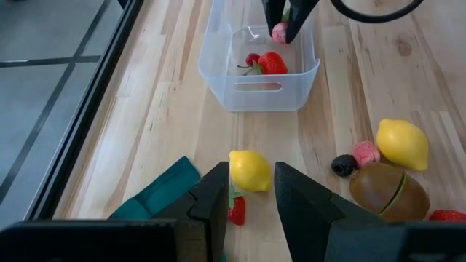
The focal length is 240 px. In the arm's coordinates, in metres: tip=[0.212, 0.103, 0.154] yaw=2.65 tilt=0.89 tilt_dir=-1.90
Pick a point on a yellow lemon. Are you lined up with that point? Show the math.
Yellow lemon: pixel (250, 169)
Going straight down, the gripper lands at: (276, 228)
Error right in the picture ≈ -0.022 m
Error up in the picture ≈ 0.058 m
Picture right, in the arm's axes = (cos(yaw), sin(yaw)) = (cos(2.65), sin(2.65)) = (-0.882, 0.472)
Picture up, in the arm's axes = (-sin(yaw), cos(yaw)) = (-0.472, -0.882)
Move = error right × picture right + error up × picture up = -0.022 × (-0.882, 0.472) + 0.058 × (-0.472, -0.882) = (-0.008, -0.062) m
Goal = tip + move = (0.212, 0.103) + (-0.008, -0.062) = (0.204, 0.041) m
Distance to move = √((-0.008)² + (-0.062)²) = 0.063 m
Lined up (within 0.02 m)? 0.063 ≥ 0.02, so no
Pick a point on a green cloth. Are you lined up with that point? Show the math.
Green cloth: pixel (157, 191)
Going straight down, the gripper lands at: (276, 228)
Error right in the picture ≈ -0.144 m
Error up in the picture ≈ 0.048 m
Picture right, in the arm's axes = (cos(yaw), sin(yaw)) = (cos(2.65), sin(2.65)) = (-0.882, 0.472)
Picture up, in the arm's axes = (-sin(yaw), cos(yaw)) = (-0.472, -0.882)
Move = error right × picture right + error up × picture up = -0.144 × (-0.882, 0.472) + 0.048 × (-0.472, -0.882) = (0.104, -0.110) m
Goal = tip + move = (0.212, 0.103) + (0.104, -0.110) = (0.316, -0.007) m
Distance to move = √(0.104² + (-0.110)²) = 0.151 m
Lined up (within 0.02 m)? 0.151 ≥ 0.02, so no
